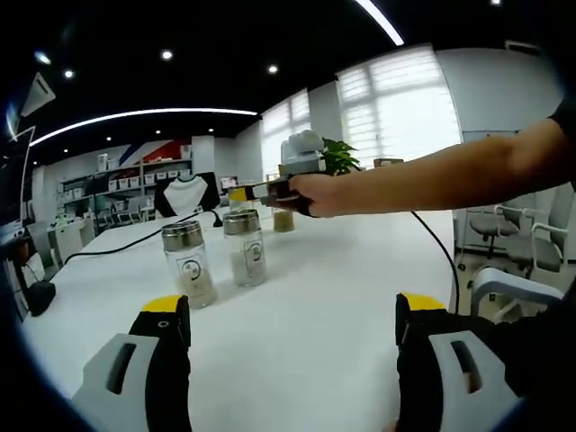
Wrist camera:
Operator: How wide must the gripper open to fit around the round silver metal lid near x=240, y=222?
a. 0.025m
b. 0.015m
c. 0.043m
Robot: a
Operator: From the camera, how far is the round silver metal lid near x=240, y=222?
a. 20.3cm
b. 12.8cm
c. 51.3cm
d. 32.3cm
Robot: a
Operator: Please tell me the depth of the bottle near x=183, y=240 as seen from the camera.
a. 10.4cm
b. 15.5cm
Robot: b
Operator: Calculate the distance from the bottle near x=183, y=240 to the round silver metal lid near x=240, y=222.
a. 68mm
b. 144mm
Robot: a
